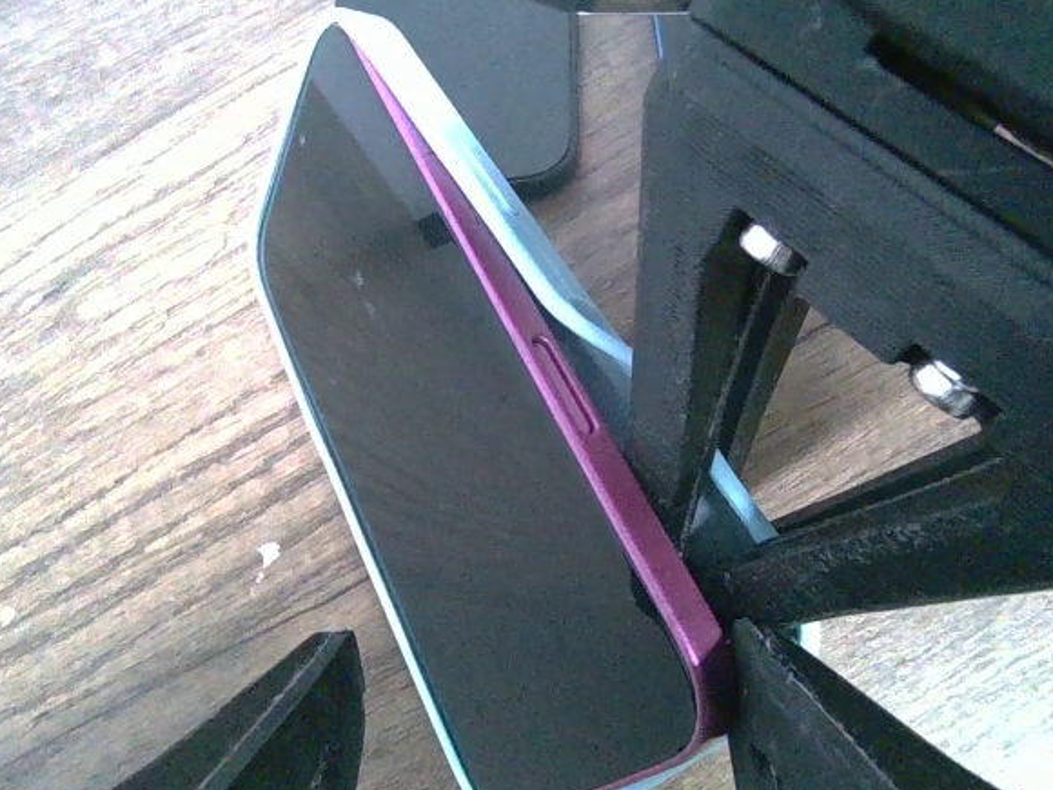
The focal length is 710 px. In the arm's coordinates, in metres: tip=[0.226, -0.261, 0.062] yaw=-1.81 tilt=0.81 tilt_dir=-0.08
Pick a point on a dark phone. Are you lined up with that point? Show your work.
Dark phone: pixel (498, 48)
Where the gripper would land, going straight down: (561, 673)
Offset right in the picture ~ -0.018 m
Offset up in the picture ~ 0.161 m
Picture right, in the arm's axes = (cos(yaw), sin(yaw)) = (cos(-1.81), sin(-1.81)) = (-0.237, -0.972)
Picture up, in the arm's axes = (-sin(yaw), cos(yaw)) = (0.972, -0.237)
Move = offset right * picture right + offset up * picture up = -0.018 * (-0.237, -0.972) + 0.161 * (0.972, -0.237) = (0.161, -0.021) m
Target = tip + move = (0.226, -0.261) + (0.161, -0.021) = (0.387, -0.282) m
Distance to move = sqrt(0.161**2 + (-0.021)**2) = 0.162 m
Lined up (within 0.02 m)? 0.162 >= 0.02, so no
